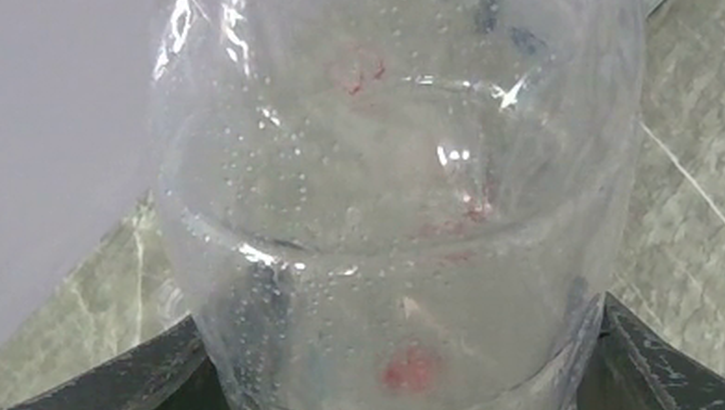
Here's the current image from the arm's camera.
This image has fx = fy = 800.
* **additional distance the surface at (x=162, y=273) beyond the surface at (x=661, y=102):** 11.4 centimeters
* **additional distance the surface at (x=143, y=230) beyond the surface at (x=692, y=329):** 22.8 centimeters
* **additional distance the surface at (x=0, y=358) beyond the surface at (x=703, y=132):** 16.7 centimeters
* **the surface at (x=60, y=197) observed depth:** 68.9 centimeters
